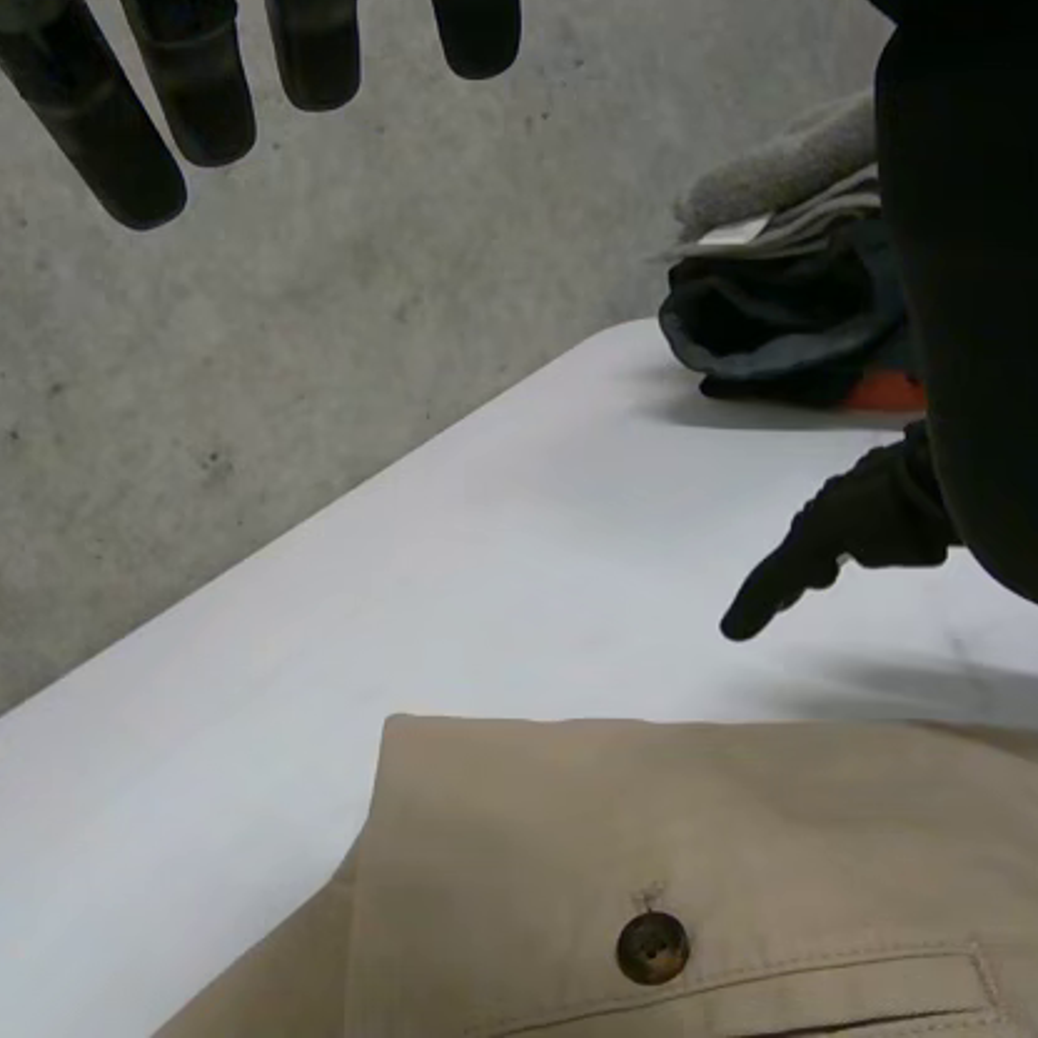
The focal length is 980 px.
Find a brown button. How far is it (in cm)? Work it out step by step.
Location: (649, 949)
Edges: (626, 975), (677, 924)
Size in the image = √((677 - 626)² + (975 - 924)²) = 72 px
True size ≈ 1.9 cm
Distance from the camera = focal length × true size / size in the image = 980 × 1.9 / 72 = 25.9 cm
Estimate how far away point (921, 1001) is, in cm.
22.0
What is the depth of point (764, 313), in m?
0.602
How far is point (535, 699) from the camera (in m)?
0.424
